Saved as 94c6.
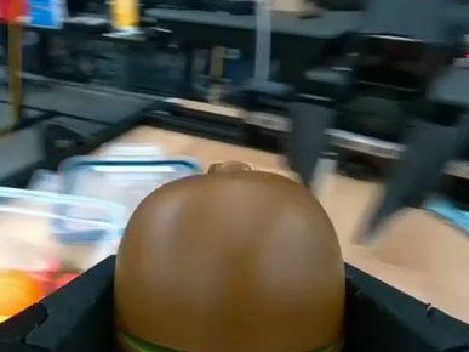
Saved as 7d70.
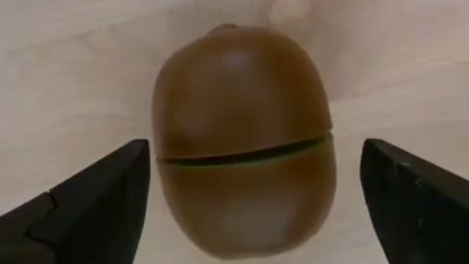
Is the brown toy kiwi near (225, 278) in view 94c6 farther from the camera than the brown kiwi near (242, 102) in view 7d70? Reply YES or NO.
NO
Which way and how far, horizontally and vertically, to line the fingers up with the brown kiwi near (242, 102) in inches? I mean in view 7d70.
left: 0.1 inches, up: 0.5 inches
